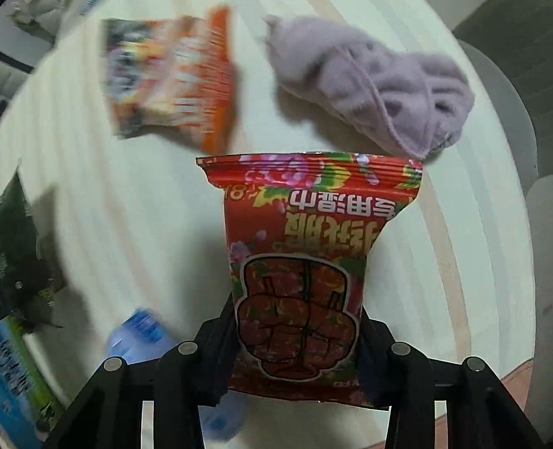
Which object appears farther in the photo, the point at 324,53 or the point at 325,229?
the point at 324,53

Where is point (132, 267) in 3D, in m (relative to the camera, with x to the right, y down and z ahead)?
(-0.102, 0.030, 0.163)

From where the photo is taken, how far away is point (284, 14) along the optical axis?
5.30 inches

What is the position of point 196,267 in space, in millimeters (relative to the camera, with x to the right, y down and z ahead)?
(-51, 26, 157)

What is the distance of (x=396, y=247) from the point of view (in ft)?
0.46

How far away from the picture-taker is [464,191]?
132 millimetres

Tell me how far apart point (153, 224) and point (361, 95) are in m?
0.14

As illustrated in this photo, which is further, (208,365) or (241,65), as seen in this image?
(241,65)

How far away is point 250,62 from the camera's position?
141mm

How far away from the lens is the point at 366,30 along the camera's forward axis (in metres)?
0.13

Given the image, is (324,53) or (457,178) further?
(457,178)

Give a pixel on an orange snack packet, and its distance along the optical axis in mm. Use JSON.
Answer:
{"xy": [172, 75], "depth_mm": 126}

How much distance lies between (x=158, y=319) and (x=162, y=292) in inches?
0.90

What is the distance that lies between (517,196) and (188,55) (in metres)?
0.23

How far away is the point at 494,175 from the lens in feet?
0.42

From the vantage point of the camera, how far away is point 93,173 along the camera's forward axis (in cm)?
16.1

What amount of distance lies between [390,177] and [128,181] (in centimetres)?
16.2

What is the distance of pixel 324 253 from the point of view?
2.98 inches

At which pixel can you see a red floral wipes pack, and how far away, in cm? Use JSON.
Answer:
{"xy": [300, 270], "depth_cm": 7.8}

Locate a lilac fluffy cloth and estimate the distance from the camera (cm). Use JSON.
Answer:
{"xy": [380, 79], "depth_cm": 10.9}
